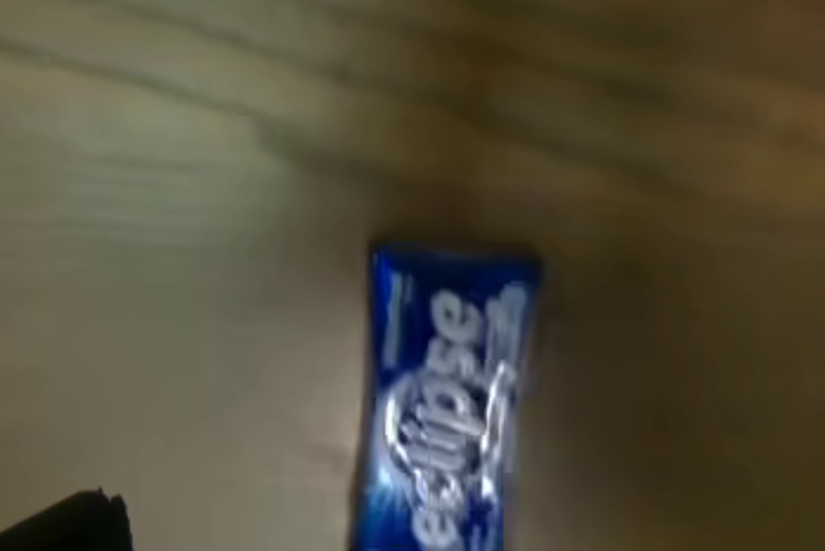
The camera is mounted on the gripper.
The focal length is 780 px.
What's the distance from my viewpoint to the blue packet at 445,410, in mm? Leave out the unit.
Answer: 170
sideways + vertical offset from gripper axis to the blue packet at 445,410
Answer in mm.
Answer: 13 left, then 35 down
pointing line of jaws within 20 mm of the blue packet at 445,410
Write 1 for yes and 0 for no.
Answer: 0
